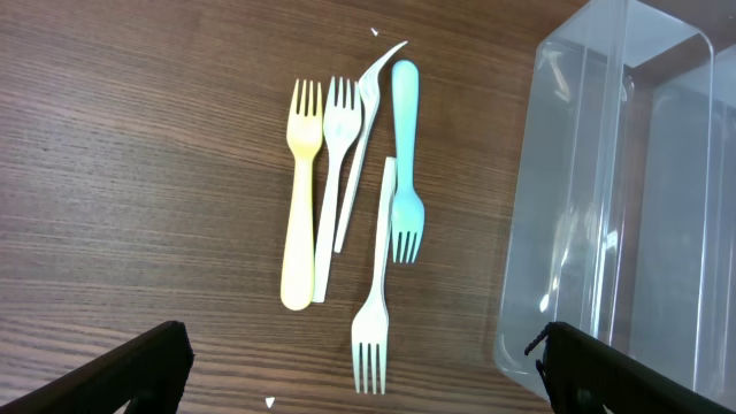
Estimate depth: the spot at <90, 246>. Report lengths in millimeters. From the viewpoint of this photo, the spot at <90, 246> is 229 millimeters away.
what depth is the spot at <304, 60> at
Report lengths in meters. The depth of the spot at <304, 60> is 0.280 meters.
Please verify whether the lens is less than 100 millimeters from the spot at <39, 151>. No
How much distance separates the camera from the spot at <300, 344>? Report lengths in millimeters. In camera coordinates, the spot at <300, 344> has a depth of 254 millimeters.
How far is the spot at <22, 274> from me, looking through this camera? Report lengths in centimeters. Measured from the camera, the spot at <22, 274> is 21.8 centimeters away.
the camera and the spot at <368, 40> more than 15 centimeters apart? Yes
